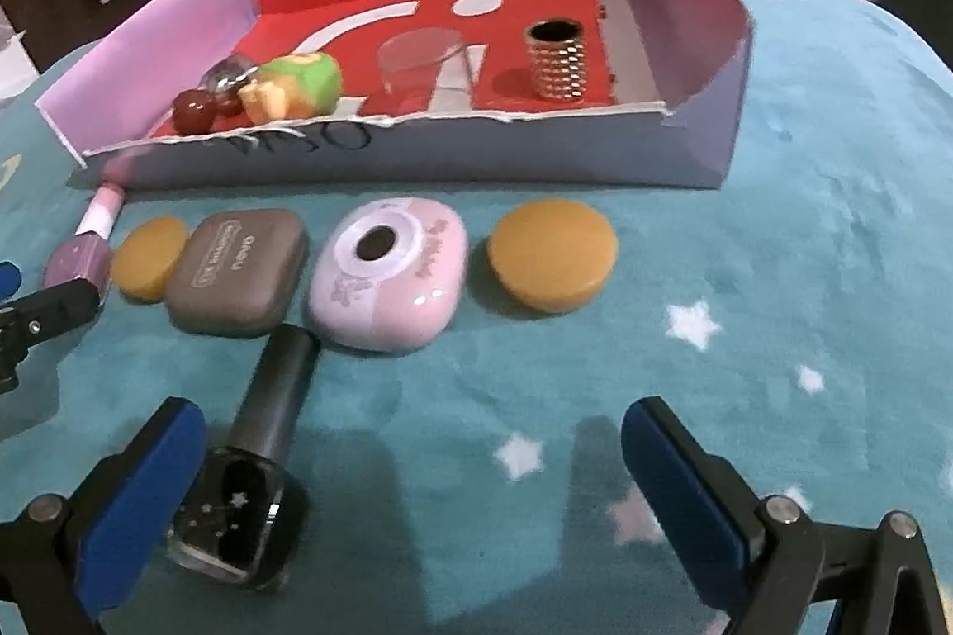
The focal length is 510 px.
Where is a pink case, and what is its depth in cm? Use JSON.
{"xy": [386, 280], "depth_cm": 13.7}
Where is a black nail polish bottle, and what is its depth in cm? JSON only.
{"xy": [254, 468], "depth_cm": 11.2}
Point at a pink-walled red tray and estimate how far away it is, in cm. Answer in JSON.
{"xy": [410, 157], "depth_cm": 17.7}
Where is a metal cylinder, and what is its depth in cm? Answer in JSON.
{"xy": [553, 63], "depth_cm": 19.2}
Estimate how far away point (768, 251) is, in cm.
13.8
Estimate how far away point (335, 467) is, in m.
0.128
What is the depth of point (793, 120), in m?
0.173
